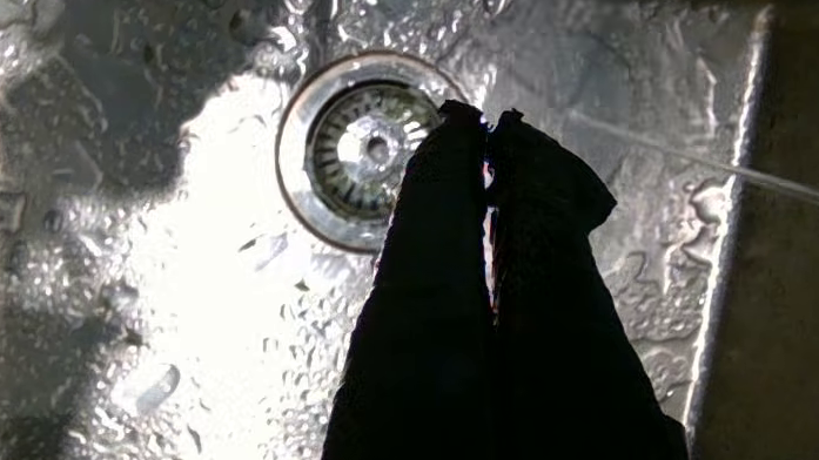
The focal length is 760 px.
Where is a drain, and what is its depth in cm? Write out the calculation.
Position in the image: (363, 117)
Edge pixels: (308, 227), (398, 56)
Apparent span = sqrt((398 - 308)**2 + (227 - 56)**2) = 193 px
Physical span ~ 11.3 cm
Depth = focal length * physical span / apparent span = 760 * 11.3 / 193 = 44.5 cm
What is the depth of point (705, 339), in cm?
52.1
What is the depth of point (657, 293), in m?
0.52
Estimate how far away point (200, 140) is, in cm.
41.9
